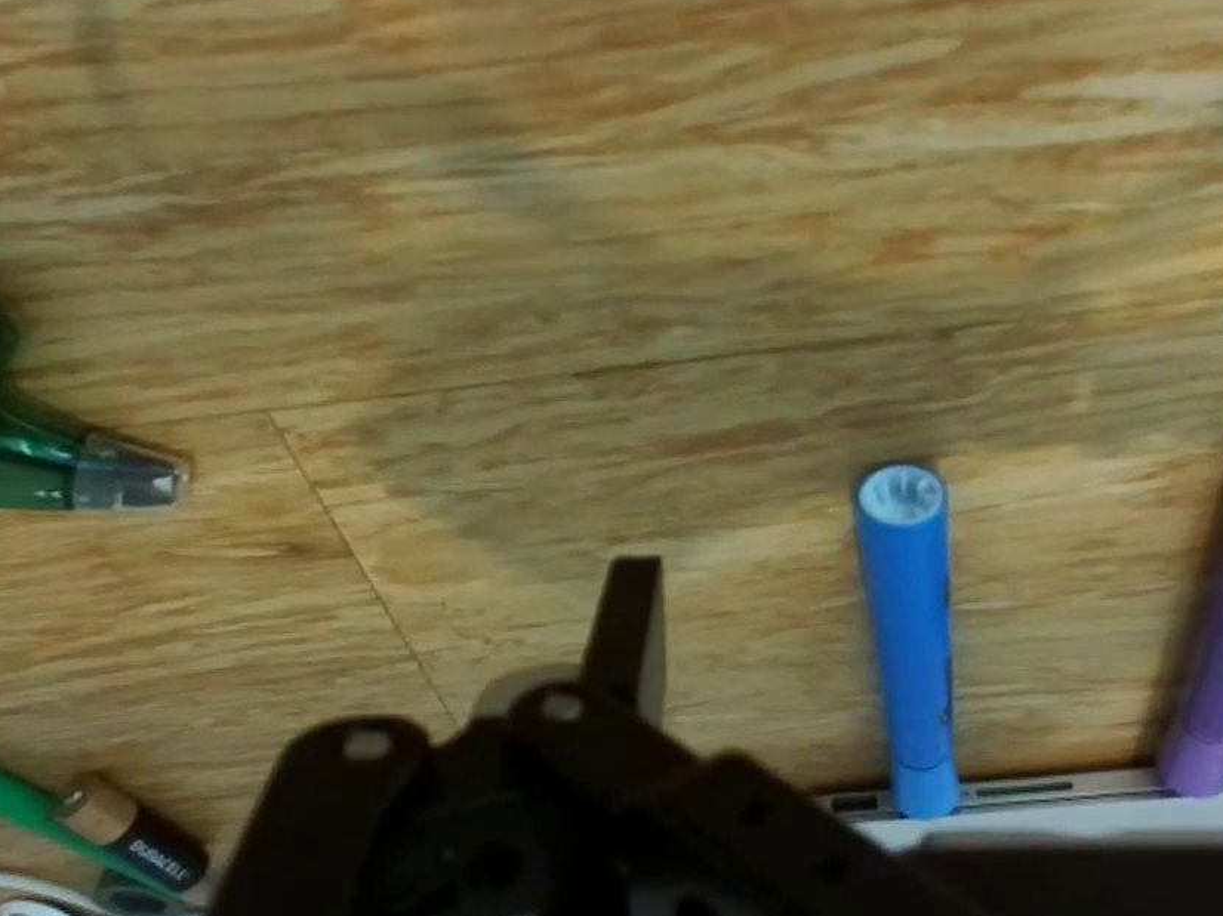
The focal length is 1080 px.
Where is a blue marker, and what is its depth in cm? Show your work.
Position in the image: (903, 629)
Edges: (872, 642), (949, 640)
Span in pixels = sqrt((949 - 872)^2 + (642 - 640)^2) = 77 px
True span ≈ 1.7 cm
Depth = focal length * true span / span in pixels = 1080 * 1.7 / 77 = 23.8 cm
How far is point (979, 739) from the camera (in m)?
0.289
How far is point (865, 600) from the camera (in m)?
0.249
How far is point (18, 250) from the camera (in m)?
0.187
